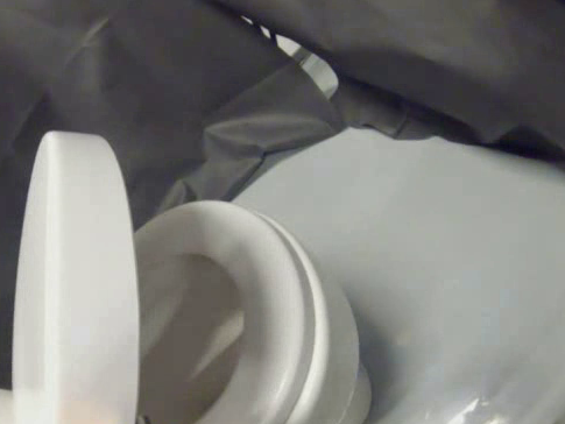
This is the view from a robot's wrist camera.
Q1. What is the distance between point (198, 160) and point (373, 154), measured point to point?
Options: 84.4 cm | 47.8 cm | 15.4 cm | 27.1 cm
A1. 47.8 cm

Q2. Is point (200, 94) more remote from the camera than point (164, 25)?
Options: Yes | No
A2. Yes

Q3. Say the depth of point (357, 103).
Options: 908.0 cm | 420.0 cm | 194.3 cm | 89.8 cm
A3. 89.8 cm

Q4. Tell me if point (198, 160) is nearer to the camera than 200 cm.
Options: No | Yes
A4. Yes

